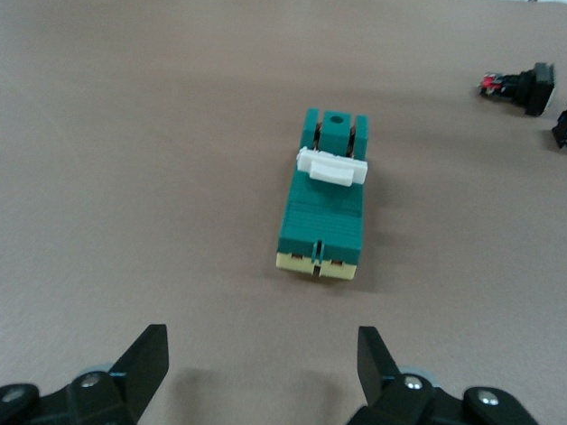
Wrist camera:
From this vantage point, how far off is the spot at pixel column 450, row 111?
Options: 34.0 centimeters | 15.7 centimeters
34.0 centimeters
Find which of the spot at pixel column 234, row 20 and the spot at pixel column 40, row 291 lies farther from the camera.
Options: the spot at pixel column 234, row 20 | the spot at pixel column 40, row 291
the spot at pixel column 234, row 20
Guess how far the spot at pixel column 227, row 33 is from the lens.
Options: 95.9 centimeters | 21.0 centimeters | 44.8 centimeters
44.8 centimeters
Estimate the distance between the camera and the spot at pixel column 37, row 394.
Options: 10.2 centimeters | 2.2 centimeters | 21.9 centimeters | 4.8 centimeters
10.2 centimeters
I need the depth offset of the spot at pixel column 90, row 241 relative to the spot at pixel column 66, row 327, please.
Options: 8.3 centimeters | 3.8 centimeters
3.8 centimeters
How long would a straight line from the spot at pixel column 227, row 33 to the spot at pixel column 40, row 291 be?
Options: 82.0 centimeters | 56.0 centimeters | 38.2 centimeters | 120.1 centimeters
38.2 centimeters
